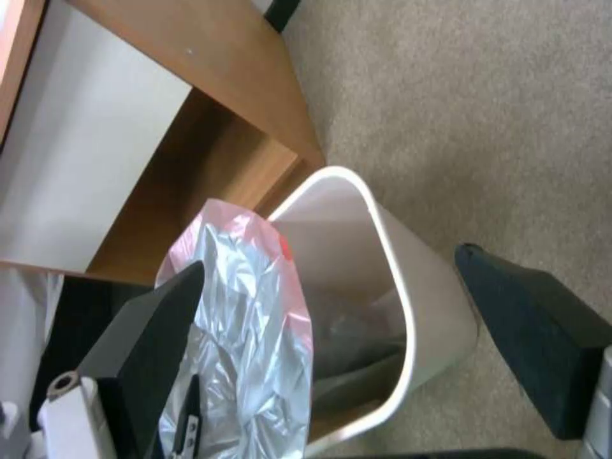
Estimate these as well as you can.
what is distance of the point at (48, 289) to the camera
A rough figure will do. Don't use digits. fifty-six centimetres
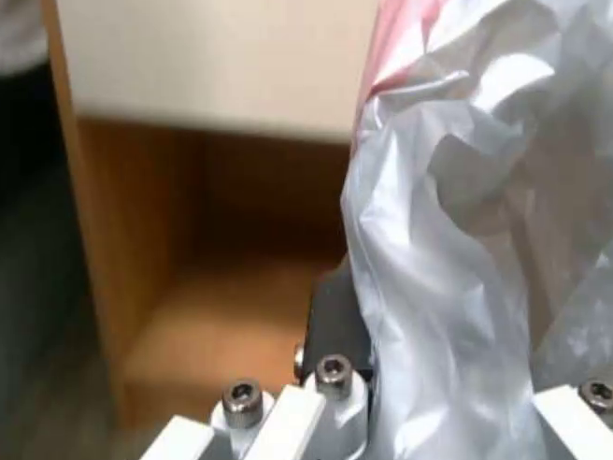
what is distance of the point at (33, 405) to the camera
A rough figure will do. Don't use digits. fifty-two centimetres
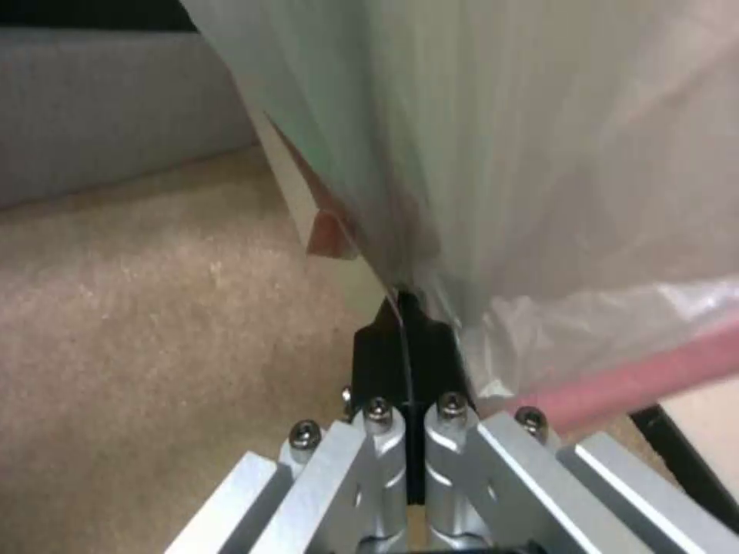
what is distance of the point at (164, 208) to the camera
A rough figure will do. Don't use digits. fifty-eight centimetres
